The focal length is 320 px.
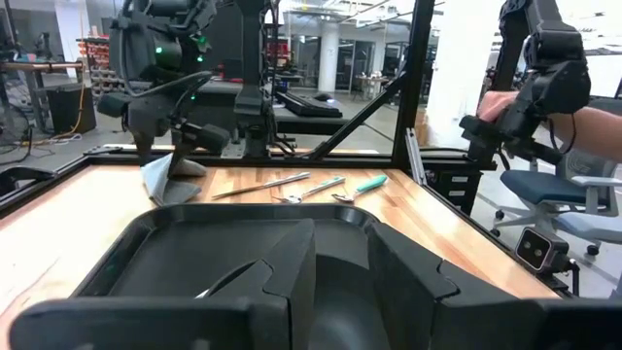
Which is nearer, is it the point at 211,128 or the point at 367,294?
the point at 367,294

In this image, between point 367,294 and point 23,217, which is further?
point 23,217

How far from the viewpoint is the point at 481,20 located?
11.708 ft

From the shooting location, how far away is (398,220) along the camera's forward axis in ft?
1.78

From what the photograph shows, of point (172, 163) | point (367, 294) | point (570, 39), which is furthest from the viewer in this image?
point (172, 163)

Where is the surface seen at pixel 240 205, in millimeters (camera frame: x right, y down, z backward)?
(-117, 44, -504)

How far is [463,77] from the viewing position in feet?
12.40

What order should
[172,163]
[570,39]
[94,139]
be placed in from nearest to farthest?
[570,39]
[172,163]
[94,139]

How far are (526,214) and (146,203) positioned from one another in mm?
2685

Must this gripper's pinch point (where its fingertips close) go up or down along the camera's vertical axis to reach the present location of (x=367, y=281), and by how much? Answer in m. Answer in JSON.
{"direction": "down", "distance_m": 0.098}

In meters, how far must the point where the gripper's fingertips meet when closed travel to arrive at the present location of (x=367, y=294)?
0.27

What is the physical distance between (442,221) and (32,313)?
1.897ft

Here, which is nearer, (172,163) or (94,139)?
(172,163)

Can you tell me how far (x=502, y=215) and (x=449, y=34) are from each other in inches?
92.66

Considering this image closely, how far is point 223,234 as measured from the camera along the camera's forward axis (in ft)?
1.50

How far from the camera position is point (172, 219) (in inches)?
18.92

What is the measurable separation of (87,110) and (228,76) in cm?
327.7

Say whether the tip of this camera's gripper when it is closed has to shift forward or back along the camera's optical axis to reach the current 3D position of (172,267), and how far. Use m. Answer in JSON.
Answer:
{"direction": "forward", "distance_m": 0.275}

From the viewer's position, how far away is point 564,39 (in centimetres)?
45.1

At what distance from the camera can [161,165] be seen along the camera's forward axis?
0.56m

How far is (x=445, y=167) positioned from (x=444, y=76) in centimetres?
351.9

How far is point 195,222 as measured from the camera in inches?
19.24

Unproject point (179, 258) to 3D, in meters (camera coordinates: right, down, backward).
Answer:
(-0.173, 0.103, -0.404)

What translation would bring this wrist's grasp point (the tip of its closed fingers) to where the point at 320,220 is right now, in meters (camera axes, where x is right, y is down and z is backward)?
(0.001, 0.050, -0.411)

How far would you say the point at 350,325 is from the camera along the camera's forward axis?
1.030 ft

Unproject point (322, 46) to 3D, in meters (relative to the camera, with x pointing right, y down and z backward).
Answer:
(0.126, -1.964, -4.666)

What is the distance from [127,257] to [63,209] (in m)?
0.20
